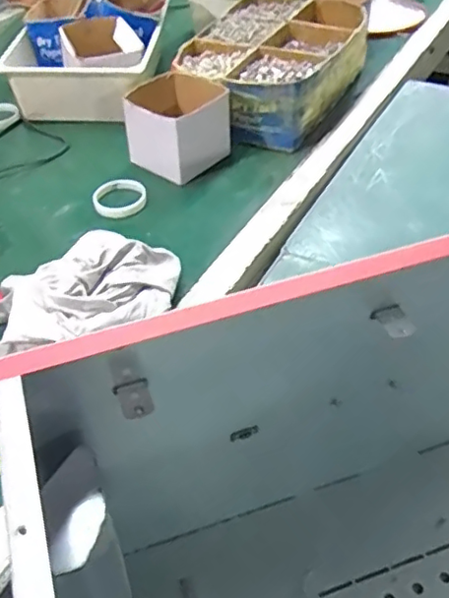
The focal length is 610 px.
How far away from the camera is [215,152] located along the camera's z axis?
39.41 inches

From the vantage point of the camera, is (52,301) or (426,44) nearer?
(52,301)

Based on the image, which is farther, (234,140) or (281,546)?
(234,140)

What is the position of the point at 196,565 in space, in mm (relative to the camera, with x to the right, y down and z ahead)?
(-26, 242, 564)

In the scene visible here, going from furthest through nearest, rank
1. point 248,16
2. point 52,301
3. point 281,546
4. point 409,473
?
1. point 248,16
2. point 52,301
3. point 409,473
4. point 281,546

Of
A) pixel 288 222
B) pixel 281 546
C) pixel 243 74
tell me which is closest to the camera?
pixel 281 546

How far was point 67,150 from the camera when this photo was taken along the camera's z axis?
106.7 cm

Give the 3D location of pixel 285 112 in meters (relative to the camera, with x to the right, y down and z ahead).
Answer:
(0.099, -0.308, 0.996)

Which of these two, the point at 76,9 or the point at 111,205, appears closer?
the point at 111,205

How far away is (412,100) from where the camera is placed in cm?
119.0

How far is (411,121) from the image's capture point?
3.758 feet

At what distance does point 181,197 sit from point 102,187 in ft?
0.421

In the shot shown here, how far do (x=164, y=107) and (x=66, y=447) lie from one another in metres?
0.786

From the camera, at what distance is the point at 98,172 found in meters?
0.998

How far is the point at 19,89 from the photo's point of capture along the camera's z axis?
107.3 cm

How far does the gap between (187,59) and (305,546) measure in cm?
85.4

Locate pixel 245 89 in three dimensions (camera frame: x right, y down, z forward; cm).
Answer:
(3.5, -34.5, 98.9)

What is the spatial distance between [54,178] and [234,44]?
425mm

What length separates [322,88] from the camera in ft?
3.544

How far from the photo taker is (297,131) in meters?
1.024

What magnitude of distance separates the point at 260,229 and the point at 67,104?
494mm

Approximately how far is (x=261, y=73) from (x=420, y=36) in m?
0.510

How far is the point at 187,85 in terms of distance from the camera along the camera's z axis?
1.048 metres
